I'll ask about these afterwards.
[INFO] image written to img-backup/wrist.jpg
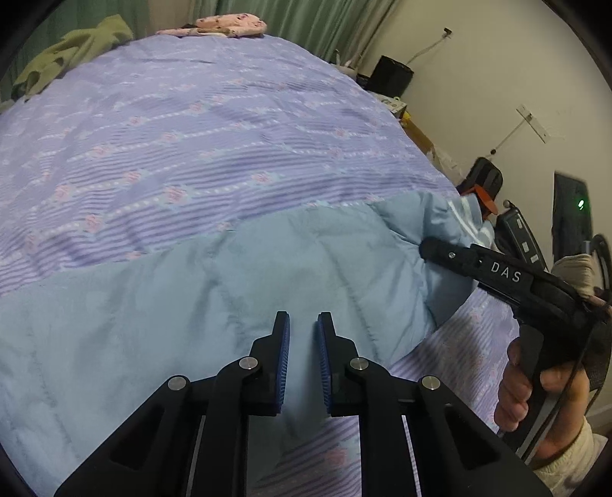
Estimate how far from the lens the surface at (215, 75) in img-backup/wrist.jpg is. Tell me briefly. About 0.309 metres from the camera.
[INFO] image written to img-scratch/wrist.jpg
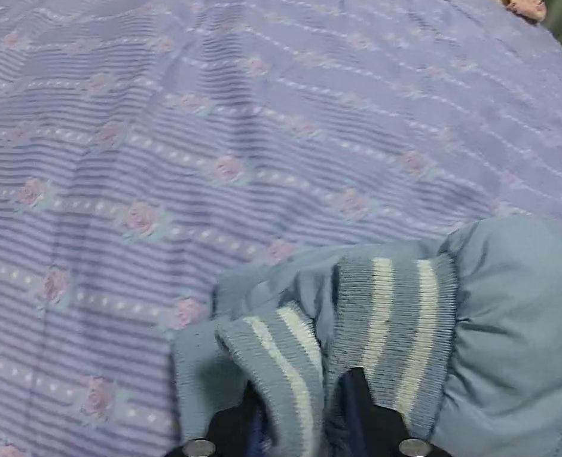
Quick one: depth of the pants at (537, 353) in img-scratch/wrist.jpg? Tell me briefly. The depth is 0.102 metres.
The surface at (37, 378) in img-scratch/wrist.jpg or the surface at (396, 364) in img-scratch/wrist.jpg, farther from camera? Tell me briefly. The surface at (37, 378) in img-scratch/wrist.jpg is farther.
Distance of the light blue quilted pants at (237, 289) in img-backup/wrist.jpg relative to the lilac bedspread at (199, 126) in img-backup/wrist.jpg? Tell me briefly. It's about 0.210 metres.
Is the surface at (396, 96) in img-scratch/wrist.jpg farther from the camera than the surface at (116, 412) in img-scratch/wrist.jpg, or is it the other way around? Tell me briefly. The farther one is the surface at (396, 96) in img-scratch/wrist.jpg.
